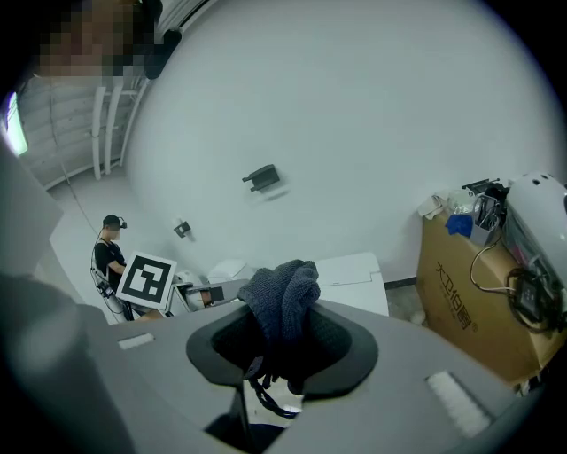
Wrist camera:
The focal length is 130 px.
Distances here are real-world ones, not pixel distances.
(1) Any idea how far the spot at pixel <182, 232> is from the spot at pixel <263, 288>?
Solution: Approx. 1598 millimeters
(2) Of the spot at pixel <360, 223> and the spot at pixel <340, 130>, which sits deeper in the scene?
Solution: The spot at pixel <360, 223>
(3) Do you have the dark cloth in sight? Answer yes or no.
Solution: Yes
